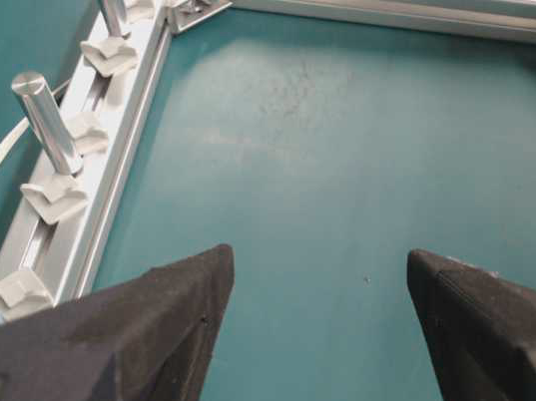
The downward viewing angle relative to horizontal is 58 degrees.
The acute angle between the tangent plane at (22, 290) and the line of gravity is 78 degrees.
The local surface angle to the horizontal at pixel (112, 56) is 22 degrees.
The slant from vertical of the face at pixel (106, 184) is 1 degree.
